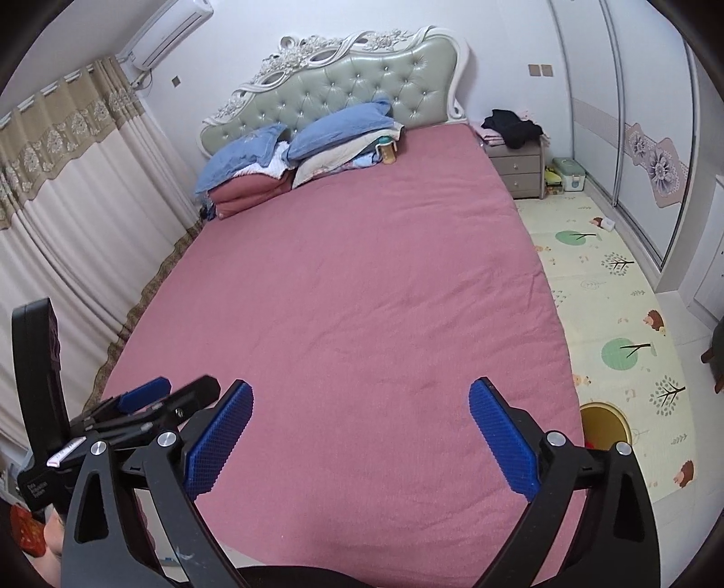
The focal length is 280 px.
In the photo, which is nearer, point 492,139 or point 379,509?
point 379,509

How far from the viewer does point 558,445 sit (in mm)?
64

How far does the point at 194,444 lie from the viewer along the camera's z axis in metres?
0.07

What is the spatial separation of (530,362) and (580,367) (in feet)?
2.12

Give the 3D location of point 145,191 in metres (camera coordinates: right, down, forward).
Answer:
(-1.701, -0.897, 1.583)

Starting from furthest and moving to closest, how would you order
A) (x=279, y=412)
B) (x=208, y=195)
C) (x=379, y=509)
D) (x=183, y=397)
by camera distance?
1. (x=208, y=195)
2. (x=279, y=412)
3. (x=379, y=509)
4. (x=183, y=397)

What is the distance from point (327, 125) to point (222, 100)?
105.6cm

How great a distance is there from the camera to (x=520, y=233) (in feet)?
2.25

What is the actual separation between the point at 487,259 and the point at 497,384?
0.34 m

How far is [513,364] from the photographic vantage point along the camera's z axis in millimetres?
469

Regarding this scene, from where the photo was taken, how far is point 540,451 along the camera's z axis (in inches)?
2.60

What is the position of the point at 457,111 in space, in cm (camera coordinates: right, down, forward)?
(61.6, -122.7, 137.9)

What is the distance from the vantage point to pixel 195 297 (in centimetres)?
108.9

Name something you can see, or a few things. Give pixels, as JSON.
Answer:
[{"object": "round yellow-rimmed bin", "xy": [604, 423]}]

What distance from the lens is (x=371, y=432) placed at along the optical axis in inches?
19.07

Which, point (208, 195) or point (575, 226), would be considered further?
point (208, 195)

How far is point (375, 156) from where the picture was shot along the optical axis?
1.32 meters

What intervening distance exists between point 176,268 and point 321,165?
1090mm
